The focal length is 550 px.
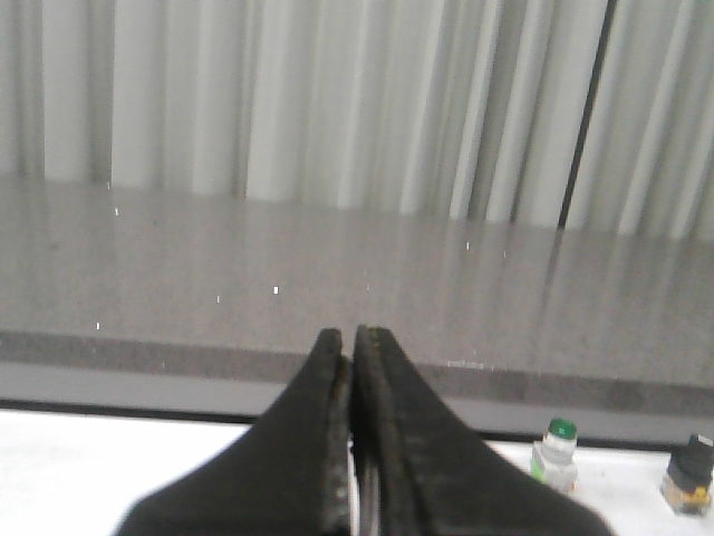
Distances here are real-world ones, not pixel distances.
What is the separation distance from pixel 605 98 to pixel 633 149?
0.435ft

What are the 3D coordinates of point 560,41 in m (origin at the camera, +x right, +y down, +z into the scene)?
(0.404, -0.401, 1.100)

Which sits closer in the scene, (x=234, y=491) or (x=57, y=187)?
(x=234, y=491)

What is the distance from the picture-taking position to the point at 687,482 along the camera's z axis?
509 millimetres

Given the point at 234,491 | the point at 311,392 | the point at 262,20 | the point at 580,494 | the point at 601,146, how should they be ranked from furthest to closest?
the point at 601,146
the point at 262,20
the point at 580,494
the point at 311,392
the point at 234,491

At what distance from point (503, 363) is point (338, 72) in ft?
2.45

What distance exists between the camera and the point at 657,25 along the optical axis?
1.09 m

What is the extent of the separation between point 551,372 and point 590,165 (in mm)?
719

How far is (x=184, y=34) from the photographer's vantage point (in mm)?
1080

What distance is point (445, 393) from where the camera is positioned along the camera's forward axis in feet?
1.86

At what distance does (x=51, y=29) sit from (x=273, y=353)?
875mm

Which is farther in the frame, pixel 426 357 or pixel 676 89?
pixel 676 89

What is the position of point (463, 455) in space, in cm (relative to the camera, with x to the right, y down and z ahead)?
(1.4, 2.8, 7.2)

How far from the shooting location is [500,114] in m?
1.14

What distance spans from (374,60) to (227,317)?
26.98 inches

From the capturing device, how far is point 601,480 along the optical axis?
0.55m

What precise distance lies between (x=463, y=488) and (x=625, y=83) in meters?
1.24

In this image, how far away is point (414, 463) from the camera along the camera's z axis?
0.07 metres

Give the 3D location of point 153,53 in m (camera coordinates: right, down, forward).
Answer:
(-0.403, -0.374, 1.086)

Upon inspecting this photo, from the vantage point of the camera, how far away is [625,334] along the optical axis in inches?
26.57

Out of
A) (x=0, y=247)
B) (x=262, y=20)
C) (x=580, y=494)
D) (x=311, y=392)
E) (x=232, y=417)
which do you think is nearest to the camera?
(x=311, y=392)

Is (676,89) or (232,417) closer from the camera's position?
(232,417)

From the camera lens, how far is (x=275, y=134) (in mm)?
1125
